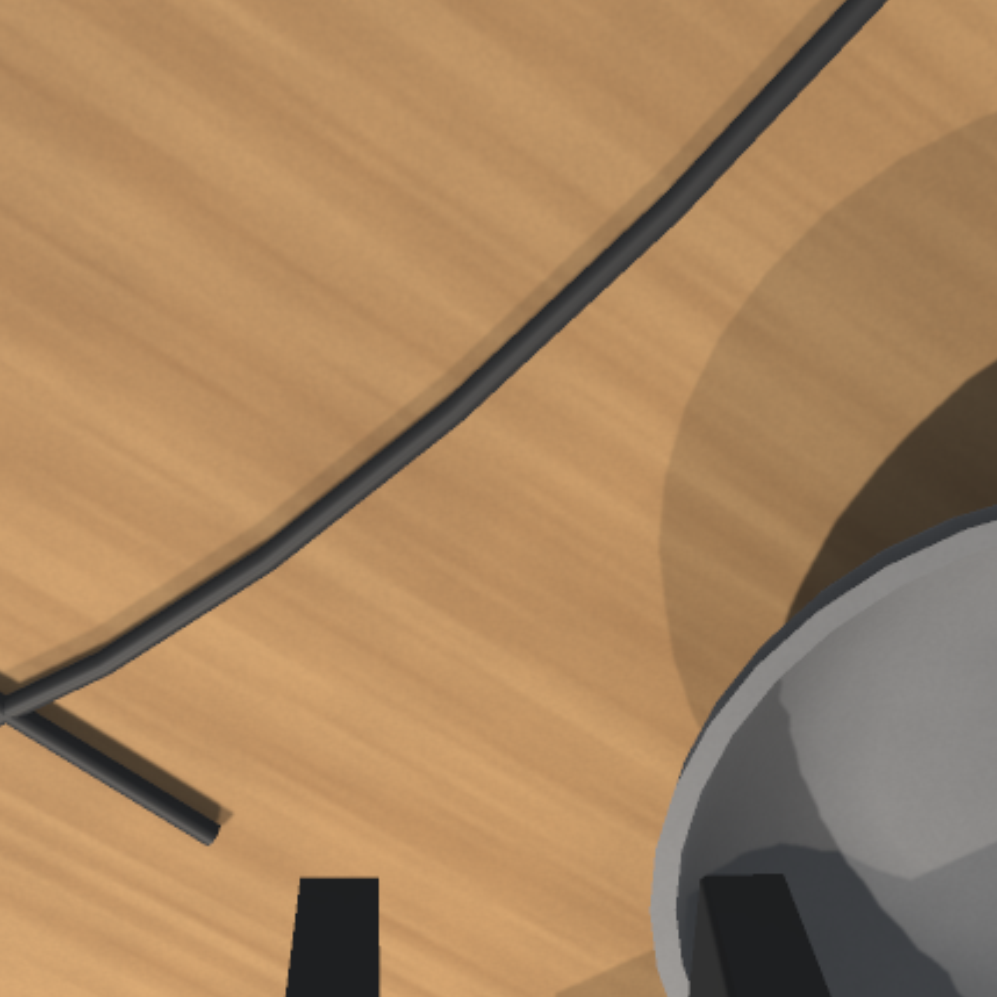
What's the sideways correction so the jaws line up with the spot at x=812, y=744 (cm)? Reply in plain English.
Answer:
Seen from the wrist camera, the spot at x=812, y=744 is offset from the fingertips by 4.5 centimeters right.
Along the approach axis only, how far from the fingertips to the spot at x=812, y=744 (cm)? Reply in plain English.
Answer:
The fingertips would draw level with the spot at x=812, y=744 after a forward move of 10.6 centimeters.
